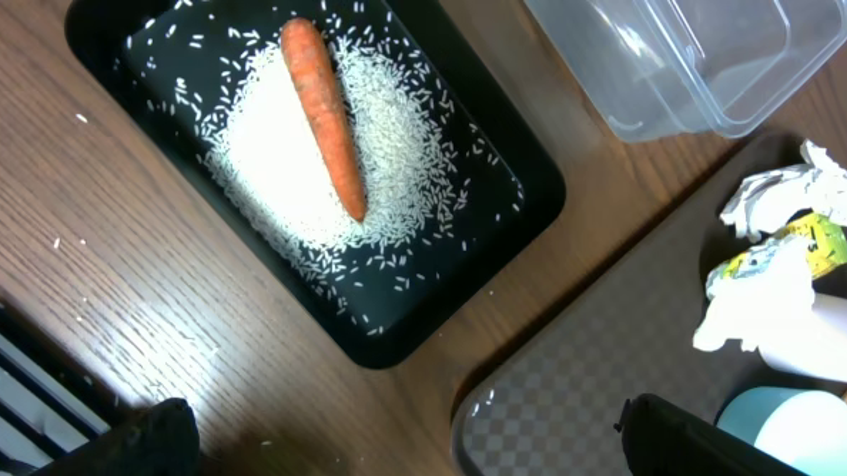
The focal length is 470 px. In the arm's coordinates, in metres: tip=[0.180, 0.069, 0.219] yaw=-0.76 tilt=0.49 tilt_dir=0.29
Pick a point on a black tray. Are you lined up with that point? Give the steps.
Black tray: pixel (515, 177)
Going straight down, the gripper lands at: (318, 295)
Gap right in the image ≈ 0.143 m
Gap up in the image ≈ 0.085 m
Image right, in the arm's axes = (cos(yaw), sin(yaw)) = (cos(-0.76), sin(-0.76)) = (0.725, -0.689)
Image up, in the arm's axes = (-sin(yaw), cos(yaw)) = (0.689, 0.725)
Move = gap right × image right + gap up × image up = 0.143 × (0.725, -0.689) + 0.085 × (0.689, 0.725) = (0.162, -0.037) m
Goal = tip + move = (0.180, 0.069) + (0.162, -0.037) = (0.342, 0.032) m
Length of the move = √(0.162² + (-0.037)²) = 0.166 m
Lined up (within 0.02 m)? 0.166 ≥ 0.02, so no
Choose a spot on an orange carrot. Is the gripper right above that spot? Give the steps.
Orange carrot: pixel (307, 57)
Going straight down, the gripper lands at: (318, 295)
Gap right in the image ≈ -0.010 m
Gap up in the image ≈ 0.148 m
Image right, in the arm's axes = (cos(yaw), sin(yaw)) = (cos(-0.76), sin(-0.76)) = (0.725, -0.689)
Image up, in the arm's axes = (-sin(yaw), cos(yaw)) = (0.689, 0.725)
Move = gap right × image right + gap up × image up = -0.010 × (0.725, -0.689) + 0.148 × (0.689, 0.725) = (0.095, 0.114) m
Goal = tip + move = (0.180, 0.069) + (0.095, 0.114) = (0.275, 0.183) m
Length of the move = √(0.095² + 0.114²) = 0.148 m
Lined up (within 0.02 m)? 0.148 ≥ 0.02, so no
